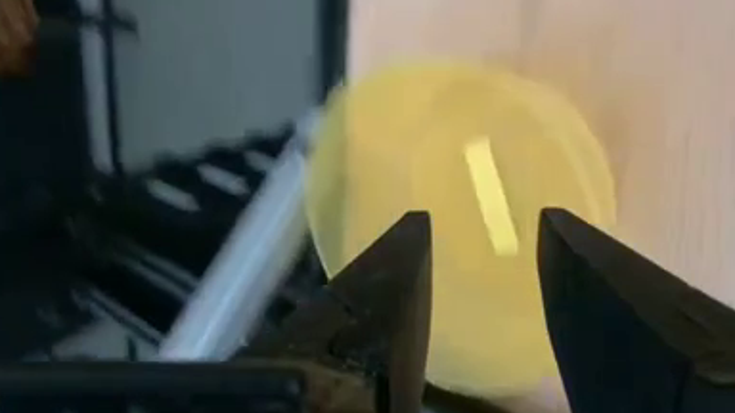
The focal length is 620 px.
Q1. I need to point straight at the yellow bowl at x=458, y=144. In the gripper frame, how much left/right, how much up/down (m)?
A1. right: 0.004 metres; down: 0.038 metres

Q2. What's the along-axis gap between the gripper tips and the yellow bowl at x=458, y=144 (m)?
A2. 0.135 metres

